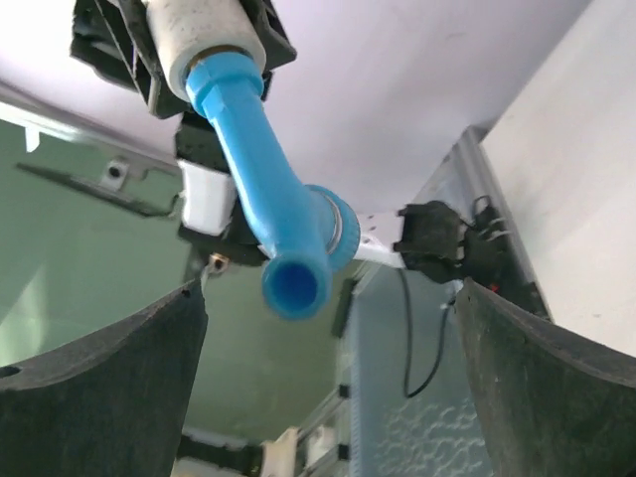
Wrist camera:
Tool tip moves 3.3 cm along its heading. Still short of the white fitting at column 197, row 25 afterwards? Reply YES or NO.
YES
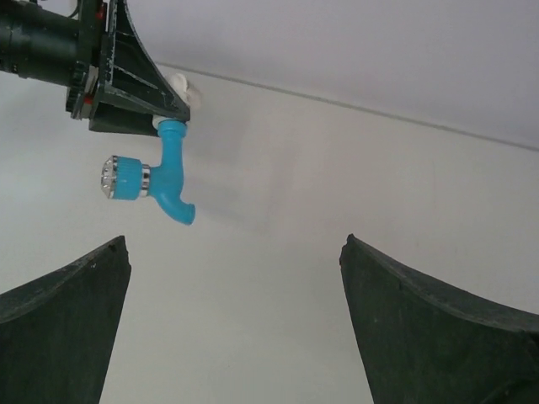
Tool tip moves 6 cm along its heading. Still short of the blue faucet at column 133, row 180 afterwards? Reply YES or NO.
YES
